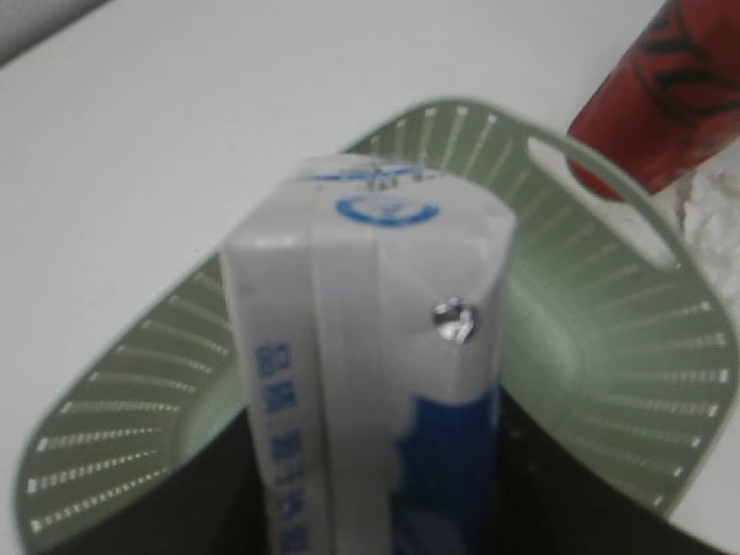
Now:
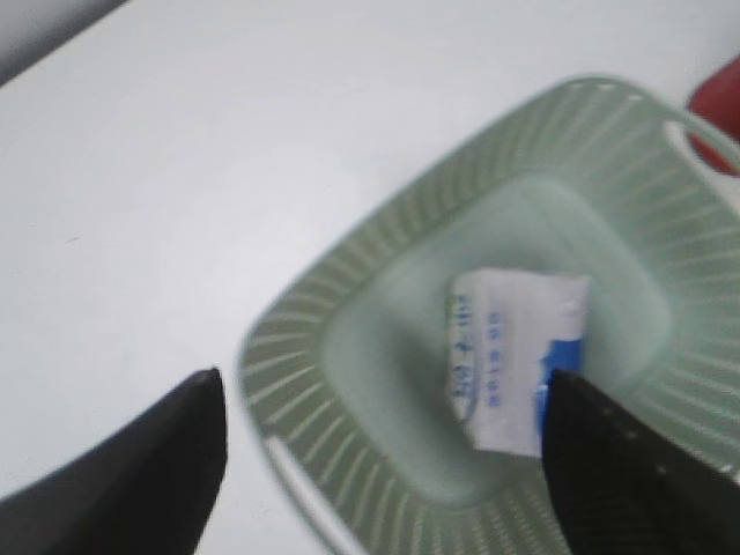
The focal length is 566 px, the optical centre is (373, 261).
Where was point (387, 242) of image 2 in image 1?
hidden
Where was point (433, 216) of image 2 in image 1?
hidden
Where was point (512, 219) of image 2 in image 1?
hidden
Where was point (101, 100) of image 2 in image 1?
out of view
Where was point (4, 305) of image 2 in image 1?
out of view
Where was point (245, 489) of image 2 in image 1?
out of view
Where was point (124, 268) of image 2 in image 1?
out of view
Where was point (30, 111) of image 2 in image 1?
out of view
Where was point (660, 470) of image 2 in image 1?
on the gripper
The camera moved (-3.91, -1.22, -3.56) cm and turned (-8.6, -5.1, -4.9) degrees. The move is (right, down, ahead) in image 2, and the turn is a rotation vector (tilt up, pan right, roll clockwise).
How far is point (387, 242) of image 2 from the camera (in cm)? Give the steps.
In image 1: hidden, so can't triangulate
Estimated depth ≈ 28.7 cm
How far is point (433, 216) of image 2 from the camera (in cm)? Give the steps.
In image 1: hidden, so can't triangulate
Estimated depth ≈ 29.6 cm
